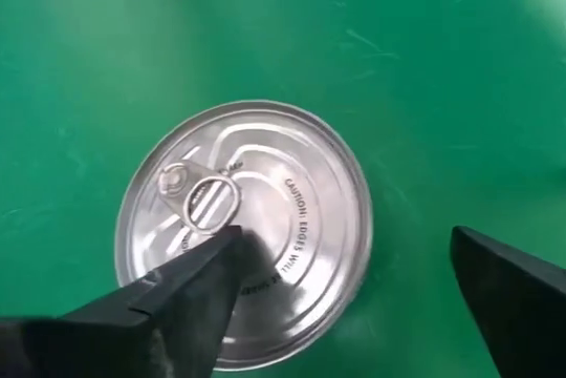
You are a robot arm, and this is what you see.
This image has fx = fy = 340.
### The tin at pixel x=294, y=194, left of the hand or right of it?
left

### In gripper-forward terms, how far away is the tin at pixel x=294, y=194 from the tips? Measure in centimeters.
0.6

